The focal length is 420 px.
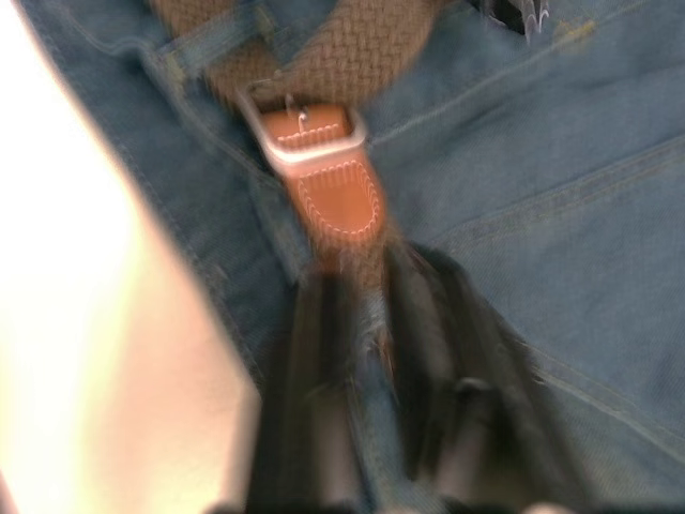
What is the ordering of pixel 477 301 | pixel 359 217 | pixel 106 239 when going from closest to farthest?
pixel 477 301 → pixel 359 217 → pixel 106 239

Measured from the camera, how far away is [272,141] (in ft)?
0.39

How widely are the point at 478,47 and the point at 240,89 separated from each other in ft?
0.30

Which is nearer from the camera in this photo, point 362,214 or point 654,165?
point 362,214

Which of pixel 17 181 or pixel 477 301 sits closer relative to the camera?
pixel 477 301

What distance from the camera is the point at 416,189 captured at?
139mm

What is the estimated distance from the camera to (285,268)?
12.1 centimetres

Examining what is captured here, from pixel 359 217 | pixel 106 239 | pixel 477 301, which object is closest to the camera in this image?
pixel 477 301

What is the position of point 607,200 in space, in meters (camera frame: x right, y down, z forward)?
(0.091, -0.018, 0.143)

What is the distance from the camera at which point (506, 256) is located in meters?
0.14

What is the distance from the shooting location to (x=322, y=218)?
0.11m

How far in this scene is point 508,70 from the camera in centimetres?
15.5

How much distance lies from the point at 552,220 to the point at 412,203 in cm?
4.8

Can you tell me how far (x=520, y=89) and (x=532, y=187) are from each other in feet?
0.13

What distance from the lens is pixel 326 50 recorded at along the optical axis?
114mm

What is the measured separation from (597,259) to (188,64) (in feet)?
0.49

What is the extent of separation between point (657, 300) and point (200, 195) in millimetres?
152

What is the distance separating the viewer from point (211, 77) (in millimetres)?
134

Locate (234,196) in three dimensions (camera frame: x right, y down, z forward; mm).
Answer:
(-35, -19, 137)

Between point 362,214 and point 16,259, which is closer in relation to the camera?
point 362,214

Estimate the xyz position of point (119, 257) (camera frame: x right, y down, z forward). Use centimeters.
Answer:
(-7.5, 0.1, 14.0)

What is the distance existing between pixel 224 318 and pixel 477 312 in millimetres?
80

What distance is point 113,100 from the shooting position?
15.2 cm
